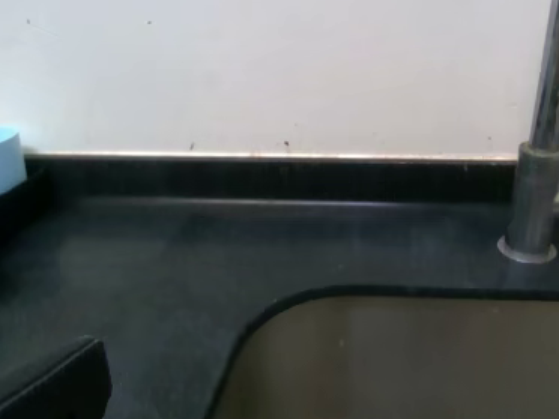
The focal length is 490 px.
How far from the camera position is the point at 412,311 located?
350mm

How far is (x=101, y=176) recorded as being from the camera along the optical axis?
54.5 cm

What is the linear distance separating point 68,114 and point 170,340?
31.1 cm

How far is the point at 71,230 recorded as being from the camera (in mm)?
498

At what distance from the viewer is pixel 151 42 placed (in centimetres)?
49.4

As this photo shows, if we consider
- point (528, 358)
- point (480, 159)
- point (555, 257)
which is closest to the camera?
point (528, 358)

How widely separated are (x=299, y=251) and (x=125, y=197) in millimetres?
224

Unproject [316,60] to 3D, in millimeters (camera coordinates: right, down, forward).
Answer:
(36, -142, 467)

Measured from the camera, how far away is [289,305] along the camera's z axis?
1.184 ft

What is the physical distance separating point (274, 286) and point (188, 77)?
0.783 feet

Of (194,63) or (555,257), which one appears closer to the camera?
(555,257)

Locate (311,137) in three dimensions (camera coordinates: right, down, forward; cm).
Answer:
(3.4, -7.4, 50.2)

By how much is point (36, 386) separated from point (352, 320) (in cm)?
28.8

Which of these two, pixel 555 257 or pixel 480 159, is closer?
pixel 555 257

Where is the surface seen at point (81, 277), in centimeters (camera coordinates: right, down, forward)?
(-15.9, 5.5, 42.7)

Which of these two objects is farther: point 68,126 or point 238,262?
point 68,126

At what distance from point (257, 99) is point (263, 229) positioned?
13.2cm

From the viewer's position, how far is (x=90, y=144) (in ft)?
1.819

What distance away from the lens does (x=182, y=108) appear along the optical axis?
0.517m

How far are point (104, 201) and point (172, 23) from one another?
198mm

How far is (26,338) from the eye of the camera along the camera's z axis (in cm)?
36.8

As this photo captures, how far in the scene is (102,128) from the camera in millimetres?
544

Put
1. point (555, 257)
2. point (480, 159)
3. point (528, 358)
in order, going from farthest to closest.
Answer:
point (480, 159) → point (555, 257) → point (528, 358)
